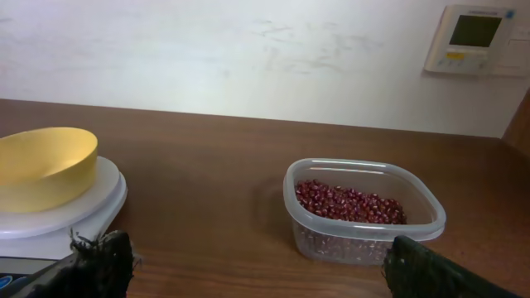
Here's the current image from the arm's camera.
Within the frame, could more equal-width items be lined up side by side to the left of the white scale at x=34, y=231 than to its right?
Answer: No.
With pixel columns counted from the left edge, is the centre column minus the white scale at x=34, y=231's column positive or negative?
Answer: Positive.
